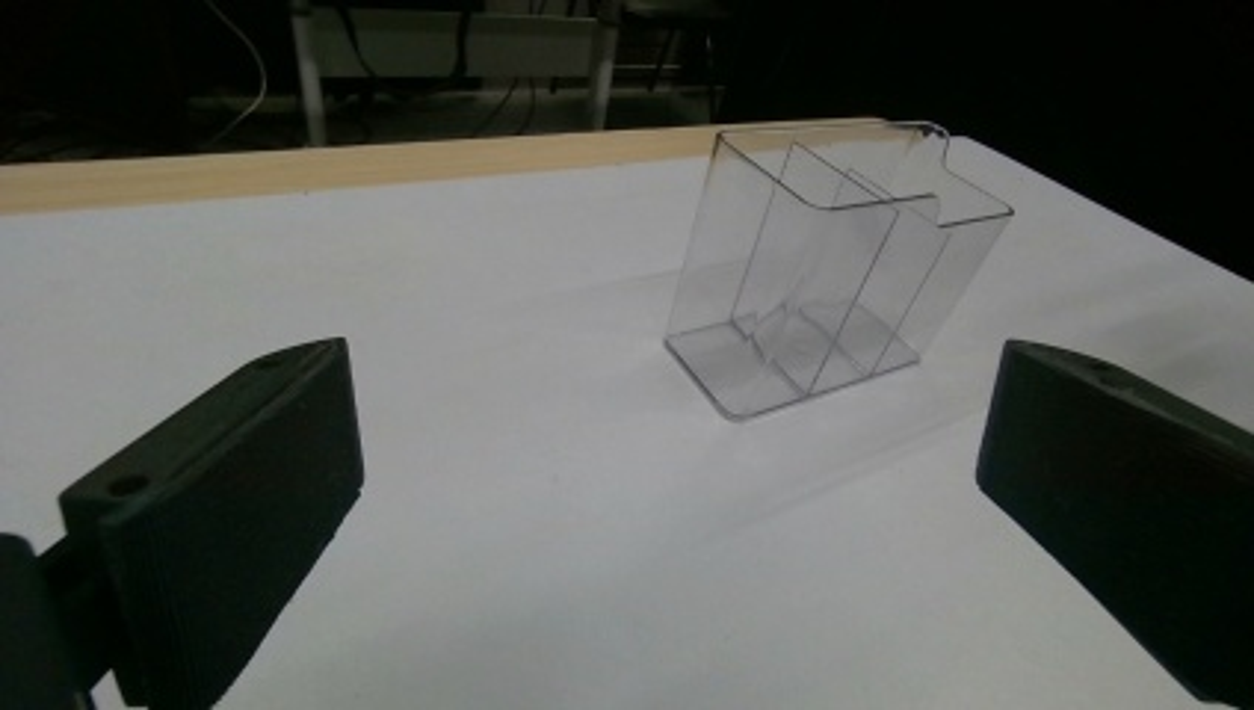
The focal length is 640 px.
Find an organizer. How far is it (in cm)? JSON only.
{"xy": [847, 232], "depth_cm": 21.9}
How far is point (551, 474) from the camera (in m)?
0.235
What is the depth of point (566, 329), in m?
0.300
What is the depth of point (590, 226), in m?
0.375
